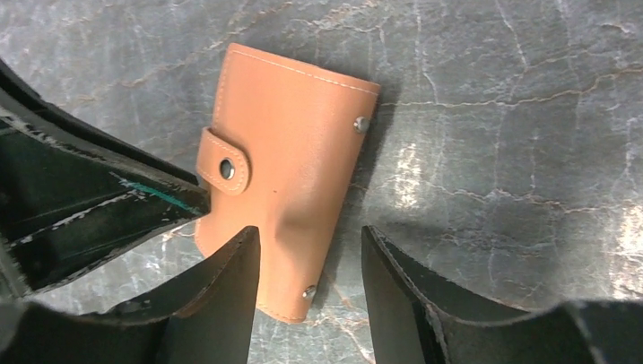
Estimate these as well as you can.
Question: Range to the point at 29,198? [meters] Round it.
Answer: 0.14

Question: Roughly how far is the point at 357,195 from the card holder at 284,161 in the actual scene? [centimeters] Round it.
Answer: 3

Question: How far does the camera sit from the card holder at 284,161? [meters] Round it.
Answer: 0.15

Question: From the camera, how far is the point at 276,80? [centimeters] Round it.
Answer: 15

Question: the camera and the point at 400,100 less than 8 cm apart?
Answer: Nope.

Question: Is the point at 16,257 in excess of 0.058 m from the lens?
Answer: Yep.

